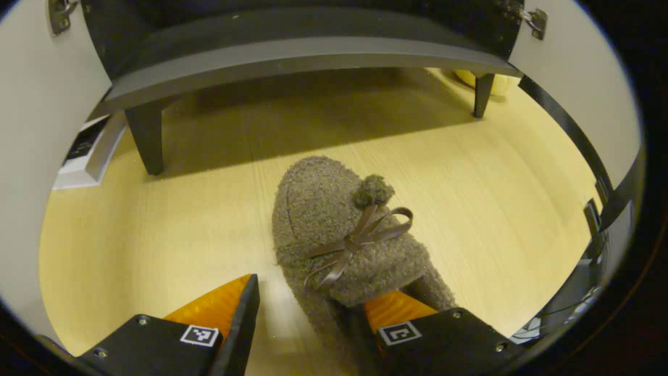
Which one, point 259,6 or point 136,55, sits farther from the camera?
point 259,6

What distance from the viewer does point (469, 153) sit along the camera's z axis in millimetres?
259

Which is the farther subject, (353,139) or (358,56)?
(353,139)

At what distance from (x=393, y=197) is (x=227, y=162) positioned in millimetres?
167

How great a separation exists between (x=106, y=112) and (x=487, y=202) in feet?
1.216

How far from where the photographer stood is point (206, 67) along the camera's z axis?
4.57 inches

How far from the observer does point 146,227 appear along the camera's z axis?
0.163 metres

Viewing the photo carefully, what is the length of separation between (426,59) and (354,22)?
0.109 meters

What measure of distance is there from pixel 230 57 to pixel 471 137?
308 mm

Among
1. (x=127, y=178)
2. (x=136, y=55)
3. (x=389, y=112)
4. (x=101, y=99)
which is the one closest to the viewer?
(x=101, y=99)

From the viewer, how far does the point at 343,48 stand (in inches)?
5.66

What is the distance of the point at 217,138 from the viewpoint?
0.229m

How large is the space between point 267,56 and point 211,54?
4.9 cm

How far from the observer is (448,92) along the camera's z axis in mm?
337

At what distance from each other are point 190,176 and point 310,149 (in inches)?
5.08

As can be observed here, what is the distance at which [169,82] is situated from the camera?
0.355 ft

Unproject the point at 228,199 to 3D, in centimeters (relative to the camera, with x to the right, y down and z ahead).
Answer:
(-9.5, 1.4, 19.4)

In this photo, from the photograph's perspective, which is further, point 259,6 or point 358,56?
point 259,6

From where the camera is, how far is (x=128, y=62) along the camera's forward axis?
0.394 feet

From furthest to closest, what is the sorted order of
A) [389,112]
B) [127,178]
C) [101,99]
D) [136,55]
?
[389,112] → [127,178] → [136,55] → [101,99]

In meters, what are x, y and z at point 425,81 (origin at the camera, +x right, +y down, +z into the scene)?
(0.171, -0.201, 0.346)

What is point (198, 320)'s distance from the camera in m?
0.081

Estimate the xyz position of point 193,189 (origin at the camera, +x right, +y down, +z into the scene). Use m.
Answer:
(-0.134, 0.005, 0.194)
